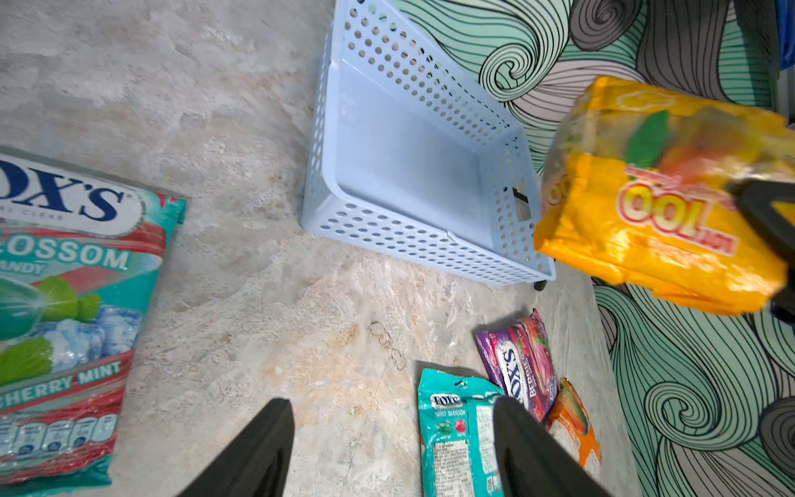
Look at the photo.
toward the teal candy bag at 456,401, the camera-relative depth direction for the yellow bag at 642,221: farther
Distance to the camera of the yellow bag at 642,221, compared with the purple candy bag at 514,349: closer.
To reach the teal candy bag at 456,401, the yellow bag at 642,221 would have to move horizontally in the image, toward the left.
With respect to the yellow bag at 642,221, the light blue basket at 420,177 is positioned to the left in the frame.
